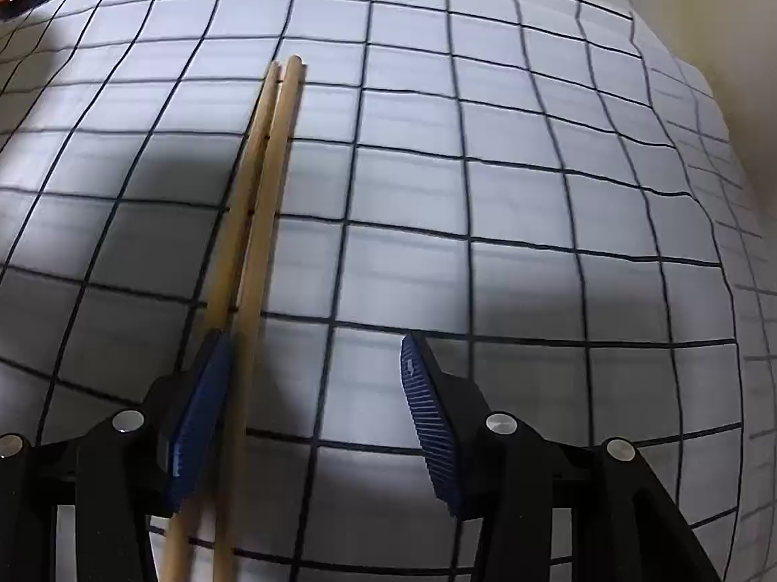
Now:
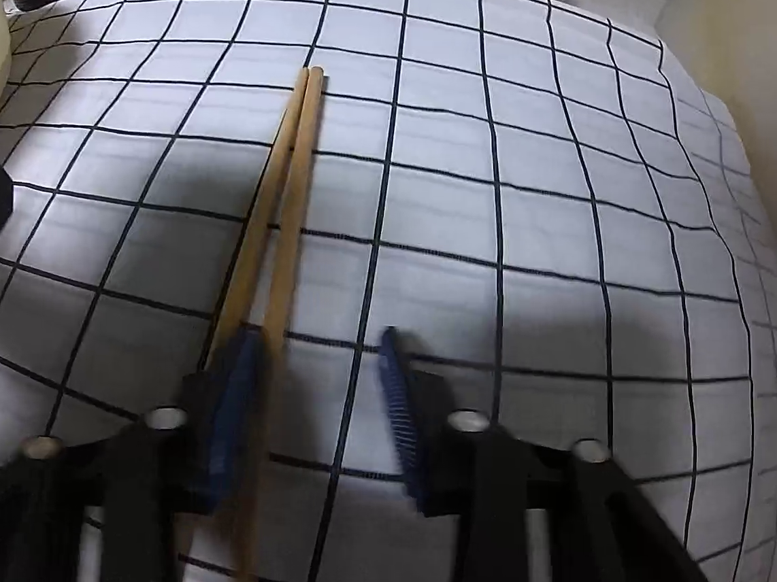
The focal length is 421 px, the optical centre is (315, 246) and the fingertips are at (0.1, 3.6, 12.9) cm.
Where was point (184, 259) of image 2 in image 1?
[164, 248]
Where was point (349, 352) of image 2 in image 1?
[322, 328]
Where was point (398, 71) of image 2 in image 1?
[366, 55]
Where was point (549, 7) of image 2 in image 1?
out of view
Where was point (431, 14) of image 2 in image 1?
out of view
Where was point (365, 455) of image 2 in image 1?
[343, 426]
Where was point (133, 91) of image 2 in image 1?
[110, 92]
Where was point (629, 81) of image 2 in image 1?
[599, 53]
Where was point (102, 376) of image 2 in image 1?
[91, 365]
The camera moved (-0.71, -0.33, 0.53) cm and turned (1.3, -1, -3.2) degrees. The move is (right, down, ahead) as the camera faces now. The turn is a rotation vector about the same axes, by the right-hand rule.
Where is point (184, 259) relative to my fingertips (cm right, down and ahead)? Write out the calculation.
In image 1: (164, 248)
Lens distortion: too large to triangulate
Estimated depth ~ 14.5 cm
Right of the camera ~ -4.7 cm
Down from the camera ~ 0.5 cm
From the fingertips = (right, down, depth) - fingertips = (-4.7, 0.5, 14.5) - (0.1, 3.6, 12.9) = (-4.8, -3.1, 1.6) cm
Would closing now pinch that exact spot? no
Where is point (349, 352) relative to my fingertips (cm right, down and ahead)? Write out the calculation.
In image 1: (322, 328)
Lens distortion: small
Corrected for the turn = (322, 328) rotated by (-1.3, 1, 3.2) degrees = (325, 338)
Disparity in x = 325 - 349 = -24 px
Pixels from centre = 325 - 315 = 10 px
Depth = (focal length * move right - pixels from centre * move ahead) / disparity = (421 * (-0.71) - 10 * 0.53) / (-24) = (-298.91 - 5.3) / (-24) = -304.21 / (-24) = 12.7 cm
Right of the camera = (x - centre x) * depth / focal length = (349 - 315) * 12.7 / 421 = 1.0 cm
Down from the camera = (y - centre y) * depth / focal length = (352 - 246) * 12.7 / 421 = 3.2 cm
From the fingertips = (right, down, depth) - fingertips = (1.0, 3.2, 12.7) - (0.1, 3.6, 12.9) = (0.9, -0.4, -0.2) cm
Would closing now pinch that exact spot? yes
